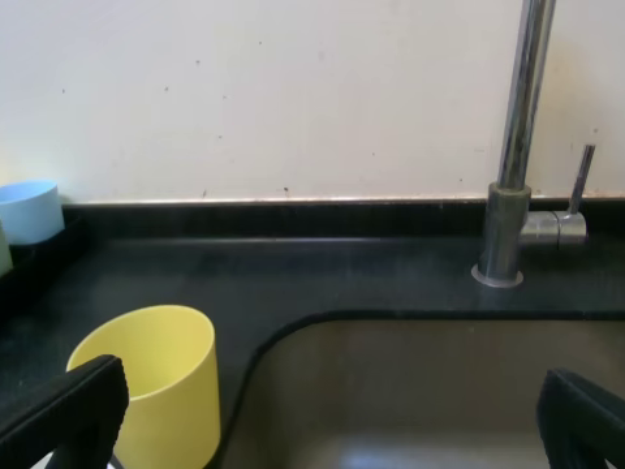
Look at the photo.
Q1. If you measured from the camera, how much farther would the point at (x=345, y=106) be than the point at (x=496, y=198)?
A1. approximately 0.08 meters

Q2. Which is farther away in this picture, the point at (x=350, y=425) or the point at (x=380, y=26)?
A2. the point at (x=380, y=26)

Q3. The point at (x=496, y=198) to the point at (x=603, y=102), how far?
A3. approximately 0.18 meters

Q4. Which one is closer to the lens, the point at (x=146, y=420) or the point at (x=603, y=102), in this image?
A4. the point at (x=146, y=420)

